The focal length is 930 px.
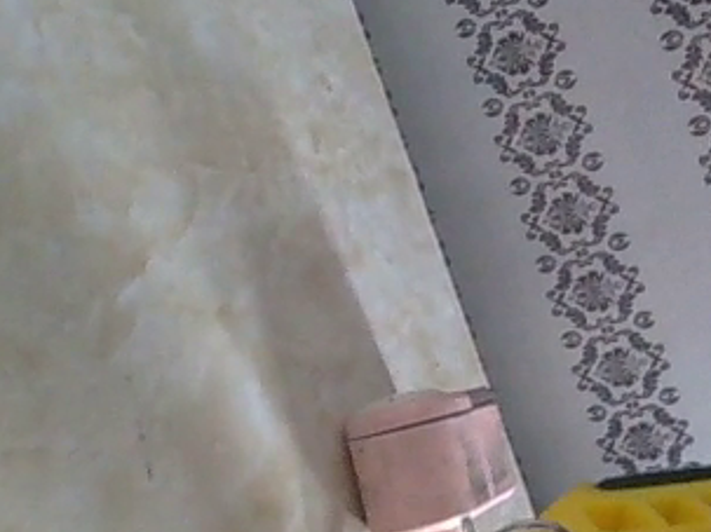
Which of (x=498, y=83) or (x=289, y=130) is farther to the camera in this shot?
(x=498, y=83)

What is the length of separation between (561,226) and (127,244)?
37.8cm

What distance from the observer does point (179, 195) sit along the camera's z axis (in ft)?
1.305

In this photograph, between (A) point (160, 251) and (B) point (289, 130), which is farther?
(B) point (289, 130)

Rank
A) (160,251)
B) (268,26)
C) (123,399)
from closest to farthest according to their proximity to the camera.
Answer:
(123,399) → (160,251) → (268,26)

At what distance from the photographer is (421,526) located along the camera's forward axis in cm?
41.7

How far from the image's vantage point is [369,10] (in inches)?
27.03

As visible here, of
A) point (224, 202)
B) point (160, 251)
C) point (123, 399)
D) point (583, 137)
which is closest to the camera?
point (123, 399)

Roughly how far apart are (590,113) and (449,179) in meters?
0.114

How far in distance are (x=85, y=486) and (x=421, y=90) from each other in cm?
44.5

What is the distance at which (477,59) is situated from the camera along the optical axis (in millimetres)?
660

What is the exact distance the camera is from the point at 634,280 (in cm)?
64.2

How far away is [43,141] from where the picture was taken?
0.341 metres

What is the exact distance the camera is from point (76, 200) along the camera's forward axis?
13.62 inches

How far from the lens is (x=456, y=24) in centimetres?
66.3

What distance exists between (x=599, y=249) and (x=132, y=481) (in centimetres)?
41.7

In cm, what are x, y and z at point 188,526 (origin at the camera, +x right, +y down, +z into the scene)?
(-6.1, 9.6, 34.4)

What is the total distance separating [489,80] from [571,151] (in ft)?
0.255

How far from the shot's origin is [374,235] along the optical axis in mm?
543

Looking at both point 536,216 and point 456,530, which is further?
point 536,216

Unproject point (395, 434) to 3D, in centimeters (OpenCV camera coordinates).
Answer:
(1.9, 7.8, 42.5)

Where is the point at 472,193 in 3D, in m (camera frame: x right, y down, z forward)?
(0.088, -0.053, 0.681)

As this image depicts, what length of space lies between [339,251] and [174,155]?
0.125 metres
